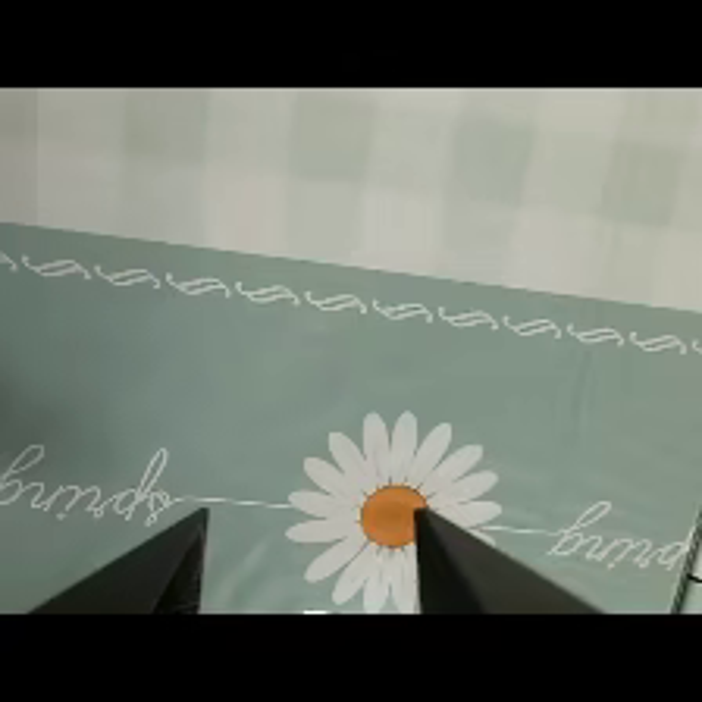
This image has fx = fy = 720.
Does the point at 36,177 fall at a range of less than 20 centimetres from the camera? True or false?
False
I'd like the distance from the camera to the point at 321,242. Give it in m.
0.371
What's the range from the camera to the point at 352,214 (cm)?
36.8
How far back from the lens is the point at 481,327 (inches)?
15.3
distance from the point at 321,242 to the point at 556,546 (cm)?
22.6
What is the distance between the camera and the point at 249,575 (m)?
0.416
